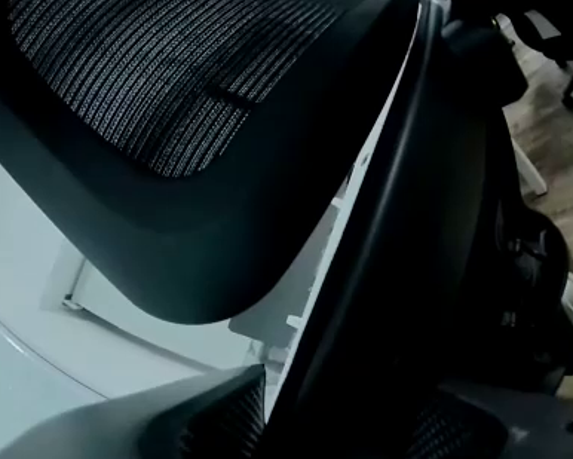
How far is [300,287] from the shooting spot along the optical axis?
864mm

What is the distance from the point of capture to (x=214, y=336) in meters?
0.93

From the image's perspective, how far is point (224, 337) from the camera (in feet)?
3.09

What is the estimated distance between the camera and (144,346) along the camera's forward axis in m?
0.88

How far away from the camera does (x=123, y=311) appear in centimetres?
88.0

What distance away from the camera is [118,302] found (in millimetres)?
882
